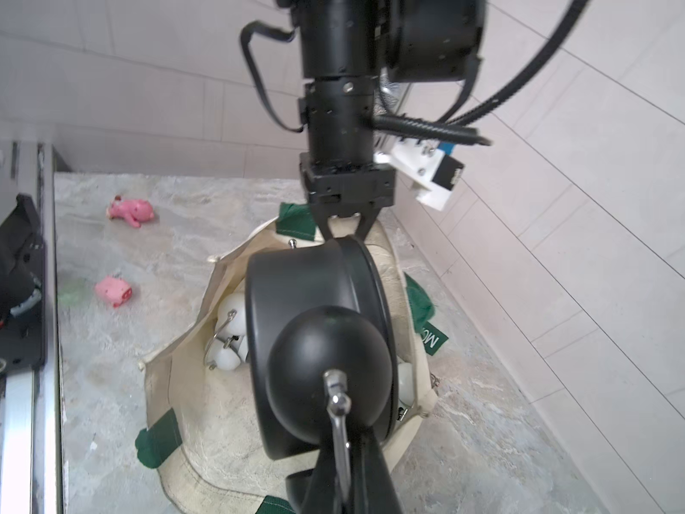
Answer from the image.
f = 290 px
The spot at (x=488, y=302) vs the spot at (x=637, y=365), which is nearer the lens?
=> The spot at (x=637, y=365) is nearer.
Can you tell me which is farther away, the spot at (x=427, y=279) or the spot at (x=585, y=256)?
=> Farther: the spot at (x=427, y=279)
How far away does the spot at (x=197, y=181) sit from the point where this was shot, in cm?
=> Roughly 63.8 cm.
Estimate the camera's range to the spot at (x=49, y=269). (in cm)
=> Roughly 41.7 cm from the viewpoint.
Find the depth of the spot at (x=654, y=97). (in cm)
=> Depth: 42.2 cm.
